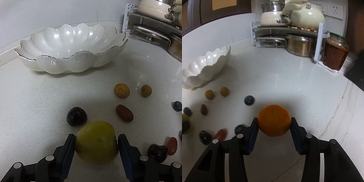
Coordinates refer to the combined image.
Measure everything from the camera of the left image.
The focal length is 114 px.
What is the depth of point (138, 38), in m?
0.455
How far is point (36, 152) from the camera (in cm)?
13.3
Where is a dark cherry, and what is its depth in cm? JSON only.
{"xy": [157, 153], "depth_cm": 11.8}
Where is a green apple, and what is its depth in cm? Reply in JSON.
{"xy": [97, 142], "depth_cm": 9.5}
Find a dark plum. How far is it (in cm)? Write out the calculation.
Position in the image: (76, 116)
Edge pixels: (66, 117), (87, 115)
Size in pixels = sqrt((87 - 66)^2 + (117 - 115)^2) = 21 px
Real size: about 2.9 cm
Distance = focal length * real size / size in pixels = 114 * 2.9 / 21 = 15.7 cm
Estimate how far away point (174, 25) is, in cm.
28.7
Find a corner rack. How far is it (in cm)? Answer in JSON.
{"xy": [168, 29], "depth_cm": 42.5}
